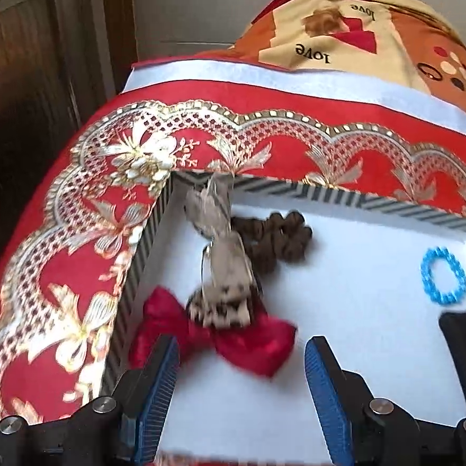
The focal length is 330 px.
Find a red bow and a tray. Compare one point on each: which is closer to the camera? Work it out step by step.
Red bow: at (260, 347), depth ≈ 20.0 cm
Tray: at (355, 292), depth ≈ 26.3 cm
Depths: 20.0 < 26.3
Answer: red bow
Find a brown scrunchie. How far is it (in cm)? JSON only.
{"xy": [272, 239], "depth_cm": 26.6}
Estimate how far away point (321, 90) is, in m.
0.38
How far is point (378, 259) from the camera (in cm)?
28.5
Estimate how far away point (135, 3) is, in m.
0.53
